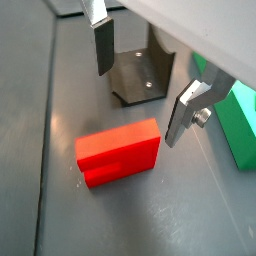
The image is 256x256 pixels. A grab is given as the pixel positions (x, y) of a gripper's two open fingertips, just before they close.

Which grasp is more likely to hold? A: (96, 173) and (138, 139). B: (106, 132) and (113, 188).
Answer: B

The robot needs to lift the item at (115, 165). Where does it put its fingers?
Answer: [[120, 125], [132, 185]]

